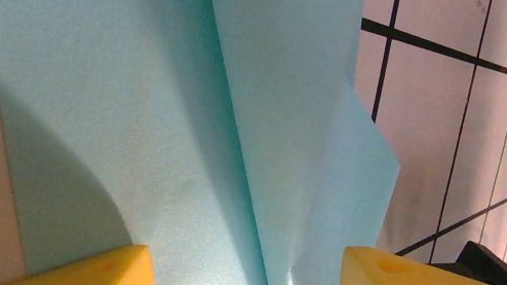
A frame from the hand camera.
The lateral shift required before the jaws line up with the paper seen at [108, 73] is 3 centimeters to the left.
